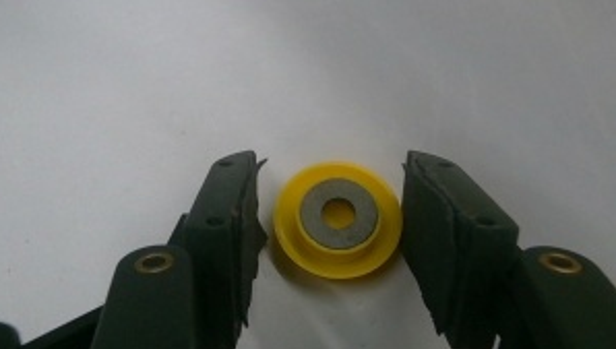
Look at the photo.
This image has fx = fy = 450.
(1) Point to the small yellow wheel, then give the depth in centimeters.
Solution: (337, 217), 10 centimetres
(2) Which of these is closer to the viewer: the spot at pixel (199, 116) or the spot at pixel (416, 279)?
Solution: the spot at pixel (416, 279)
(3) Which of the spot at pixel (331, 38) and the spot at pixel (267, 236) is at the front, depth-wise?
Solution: the spot at pixel (267, 236)
